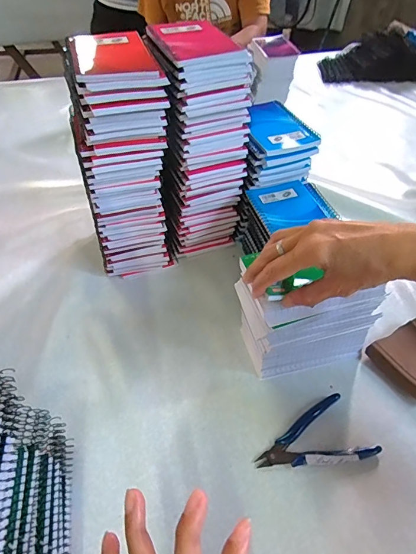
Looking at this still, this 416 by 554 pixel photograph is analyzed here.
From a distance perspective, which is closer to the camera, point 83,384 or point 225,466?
point 225,466

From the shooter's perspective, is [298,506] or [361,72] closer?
[298,506]

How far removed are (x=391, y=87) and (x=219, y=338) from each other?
94.8 centimetres

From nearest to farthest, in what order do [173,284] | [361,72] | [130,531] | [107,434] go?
1. [130,531]
2. [107,434]
3. [173,284]
4. [361,72]

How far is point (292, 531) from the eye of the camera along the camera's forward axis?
0.354 m

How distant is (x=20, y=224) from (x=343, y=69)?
993 mm

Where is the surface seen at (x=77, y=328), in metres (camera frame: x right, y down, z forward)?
(-0.173, 0.068, 0.513)

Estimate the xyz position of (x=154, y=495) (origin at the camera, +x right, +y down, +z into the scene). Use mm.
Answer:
(-52, 211, 374)

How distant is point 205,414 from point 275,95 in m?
0.815

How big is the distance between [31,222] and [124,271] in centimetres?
22.3

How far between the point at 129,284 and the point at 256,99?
0.654m

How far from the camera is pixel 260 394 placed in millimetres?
446

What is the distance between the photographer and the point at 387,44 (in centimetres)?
106.3

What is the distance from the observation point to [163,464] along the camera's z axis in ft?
1.297

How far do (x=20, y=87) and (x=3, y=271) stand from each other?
62.7 centimetres

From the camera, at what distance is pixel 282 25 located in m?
1.935

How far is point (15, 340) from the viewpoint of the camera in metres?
0.499

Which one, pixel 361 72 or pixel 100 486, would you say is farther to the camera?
pixel 361 72

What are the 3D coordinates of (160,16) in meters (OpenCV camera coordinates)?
(-0.158, -0.868, 1.290)

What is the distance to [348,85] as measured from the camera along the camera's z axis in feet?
3.535

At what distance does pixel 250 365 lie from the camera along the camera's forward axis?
476 mm

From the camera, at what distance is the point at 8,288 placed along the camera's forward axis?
1.854 feet

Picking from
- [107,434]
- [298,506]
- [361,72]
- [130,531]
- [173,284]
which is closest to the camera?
[130,531]
